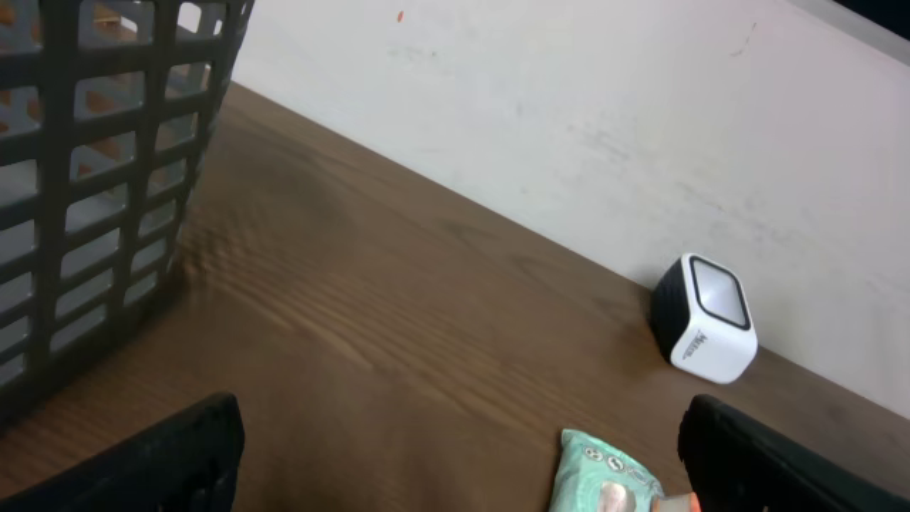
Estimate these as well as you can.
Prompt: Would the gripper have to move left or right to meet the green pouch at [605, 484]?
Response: Right

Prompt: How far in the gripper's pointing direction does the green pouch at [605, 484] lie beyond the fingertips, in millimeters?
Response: 123 millimeters

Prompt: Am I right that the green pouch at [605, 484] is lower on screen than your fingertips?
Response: Yes

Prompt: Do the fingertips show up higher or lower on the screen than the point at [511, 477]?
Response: Higher

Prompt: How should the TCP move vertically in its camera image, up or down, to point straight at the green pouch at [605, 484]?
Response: Down

